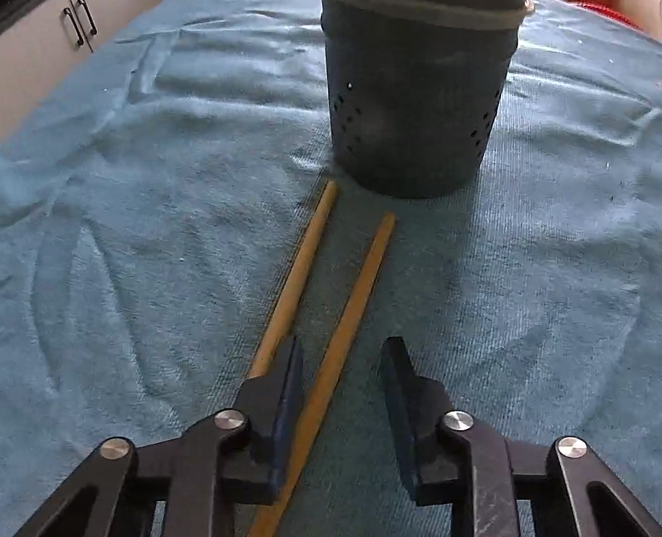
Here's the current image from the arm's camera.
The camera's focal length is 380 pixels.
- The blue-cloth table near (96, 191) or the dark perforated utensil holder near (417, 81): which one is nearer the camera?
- the dark perforated utensil holder
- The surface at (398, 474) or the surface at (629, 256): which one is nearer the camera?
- the surface at (398, 474)
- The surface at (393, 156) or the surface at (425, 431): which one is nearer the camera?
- the surface at (425, 431)
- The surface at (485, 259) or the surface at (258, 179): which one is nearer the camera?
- the surface at (485, 259)
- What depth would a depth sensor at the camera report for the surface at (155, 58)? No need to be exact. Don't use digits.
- twenty-six centimetres
